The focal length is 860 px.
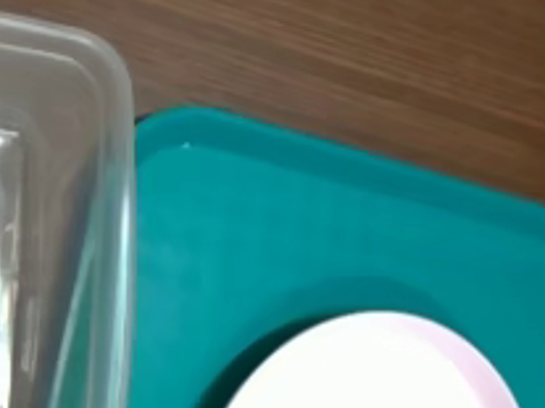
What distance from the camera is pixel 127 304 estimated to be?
25.9cm

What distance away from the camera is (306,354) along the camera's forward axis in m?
0.39

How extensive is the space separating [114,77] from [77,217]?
0.05m

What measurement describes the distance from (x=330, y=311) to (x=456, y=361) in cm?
6.7

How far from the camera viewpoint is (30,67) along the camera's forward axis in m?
0.27

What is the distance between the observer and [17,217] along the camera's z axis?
348 mm

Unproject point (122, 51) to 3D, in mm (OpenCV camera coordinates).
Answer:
(-68, -68, 380)

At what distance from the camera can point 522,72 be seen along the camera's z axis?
48.7 centimetres

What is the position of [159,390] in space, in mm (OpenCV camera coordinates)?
(-50, 82, 367)

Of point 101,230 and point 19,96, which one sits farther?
point 19,96

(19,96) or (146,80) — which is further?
(146,80)

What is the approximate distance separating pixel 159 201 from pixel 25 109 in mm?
70

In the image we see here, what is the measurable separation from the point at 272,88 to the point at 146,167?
0.253ft

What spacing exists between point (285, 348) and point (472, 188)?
13.3 centimetres

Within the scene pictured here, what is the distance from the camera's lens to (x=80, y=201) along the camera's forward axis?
284 mm

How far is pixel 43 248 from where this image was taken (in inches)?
13.70

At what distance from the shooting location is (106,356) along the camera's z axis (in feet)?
0.83

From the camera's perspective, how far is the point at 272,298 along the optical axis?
0.40 m

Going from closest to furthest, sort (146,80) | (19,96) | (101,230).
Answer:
(101,230), (19,96), (146,80)

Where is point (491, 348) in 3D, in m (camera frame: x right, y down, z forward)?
(0.112, 0.076, 0.452)

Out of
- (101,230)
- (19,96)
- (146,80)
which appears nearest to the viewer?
(101,230)

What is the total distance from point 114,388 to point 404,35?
0.887 ft
